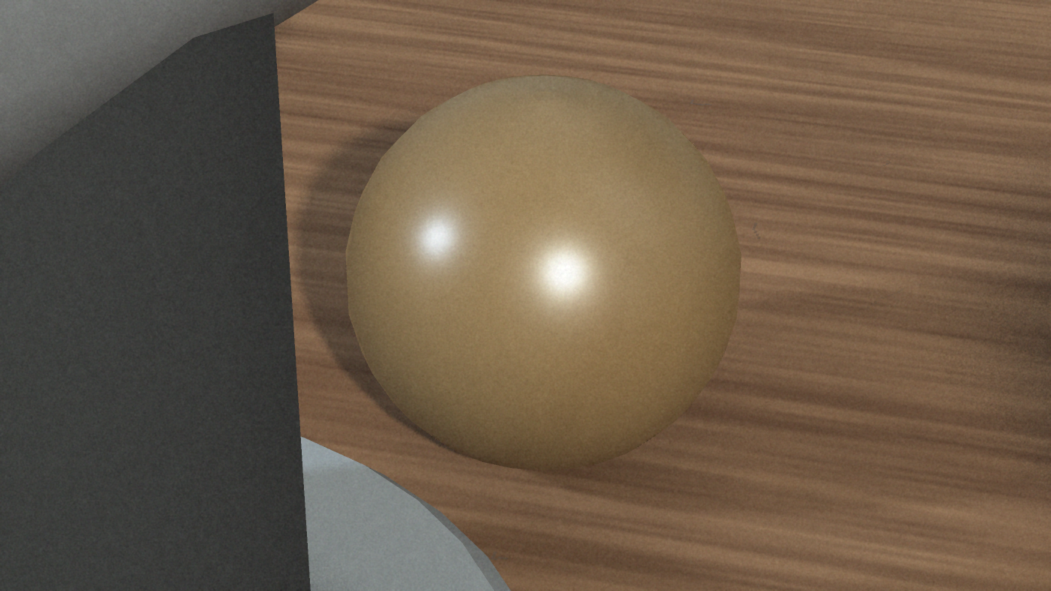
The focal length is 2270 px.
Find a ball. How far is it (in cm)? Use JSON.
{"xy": [543, 272], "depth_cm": 35.0}
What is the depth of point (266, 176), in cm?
24.2
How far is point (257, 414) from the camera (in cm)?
25.1
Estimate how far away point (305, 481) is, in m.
0.331
